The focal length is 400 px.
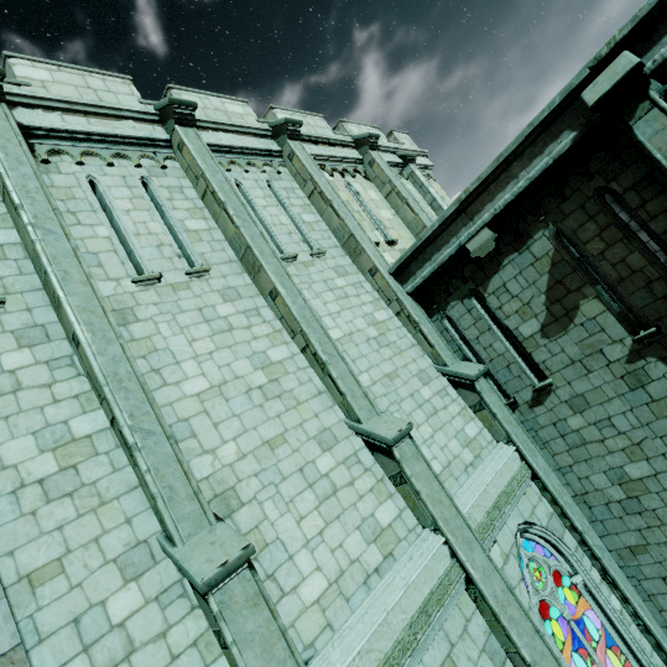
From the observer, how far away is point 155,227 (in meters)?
7.53

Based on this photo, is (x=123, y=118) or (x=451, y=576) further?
(x=123, y=118)

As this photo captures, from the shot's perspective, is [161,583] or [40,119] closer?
[161,583]

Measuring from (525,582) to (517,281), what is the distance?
5.61 metres

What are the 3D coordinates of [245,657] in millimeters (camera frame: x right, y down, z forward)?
(-899, 3318, 4096)

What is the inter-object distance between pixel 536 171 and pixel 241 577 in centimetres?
795

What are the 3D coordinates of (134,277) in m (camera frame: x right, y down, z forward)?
(-3.30, -0.93, 6.58)

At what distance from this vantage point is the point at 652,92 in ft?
19.0

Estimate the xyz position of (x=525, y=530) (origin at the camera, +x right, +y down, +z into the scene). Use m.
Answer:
(3.71, 3.80, 7.66)

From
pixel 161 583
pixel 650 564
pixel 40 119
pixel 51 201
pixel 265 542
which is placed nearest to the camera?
pixel 161 583

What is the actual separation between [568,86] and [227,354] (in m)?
7.26

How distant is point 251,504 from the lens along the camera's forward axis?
5487mm

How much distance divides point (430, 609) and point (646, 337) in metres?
5.76

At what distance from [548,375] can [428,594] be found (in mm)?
4982

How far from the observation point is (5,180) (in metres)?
5.80

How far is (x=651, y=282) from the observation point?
6.73 metres

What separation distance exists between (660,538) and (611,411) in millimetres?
2499

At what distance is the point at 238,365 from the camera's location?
6721 millimetres

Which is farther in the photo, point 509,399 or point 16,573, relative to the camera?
point 509,399

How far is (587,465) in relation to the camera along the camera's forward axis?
26.5 ft

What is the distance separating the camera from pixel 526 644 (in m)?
5.93

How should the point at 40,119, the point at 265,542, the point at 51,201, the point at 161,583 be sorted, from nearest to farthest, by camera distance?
the point at 161,583 < the point at 265,542 < the point at 51,201 < the point at 40,119

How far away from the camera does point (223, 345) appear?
6.81 meters
